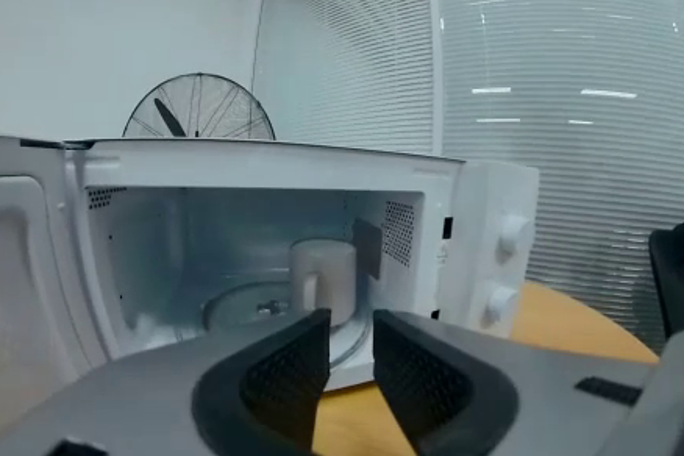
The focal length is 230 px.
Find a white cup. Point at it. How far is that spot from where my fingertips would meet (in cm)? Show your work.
Where the fingertips would meet: at (364, 307), depth ≈ 11.0 cm
White cup: at (322, 264), depth ≈ 24.6 cm
Forward = object depth − fingertip depth = 24.6 − 11.0 = 13.6 cm
Right of the fingertips ≈ -3.6 cm
Down from the fingertips ≈ 1.7 cm
Distance = √(forward² + right² + down²) = √(13.6² + (-3.6)² + 1.7²) = 14.2 cm
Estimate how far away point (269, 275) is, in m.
0.393
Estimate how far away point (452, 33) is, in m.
0.698
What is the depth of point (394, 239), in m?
0.267
